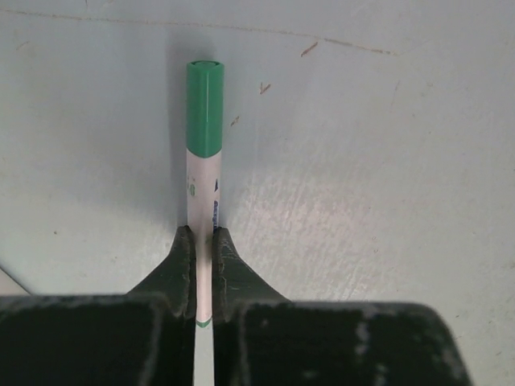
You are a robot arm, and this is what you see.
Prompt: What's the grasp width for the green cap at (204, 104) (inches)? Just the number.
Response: 0.5

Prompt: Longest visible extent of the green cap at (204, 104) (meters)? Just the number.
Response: 0.032

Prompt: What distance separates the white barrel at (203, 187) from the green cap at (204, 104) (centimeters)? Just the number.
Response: 3.1

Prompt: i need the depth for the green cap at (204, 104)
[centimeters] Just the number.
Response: 11.3

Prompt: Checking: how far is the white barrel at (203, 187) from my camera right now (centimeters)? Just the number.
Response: 12.9

